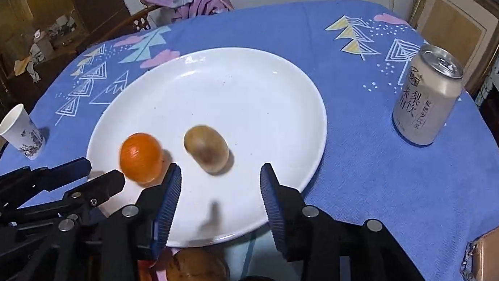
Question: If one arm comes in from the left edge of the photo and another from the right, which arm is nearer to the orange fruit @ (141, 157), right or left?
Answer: Left

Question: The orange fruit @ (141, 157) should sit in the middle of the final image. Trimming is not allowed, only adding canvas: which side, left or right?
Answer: Left

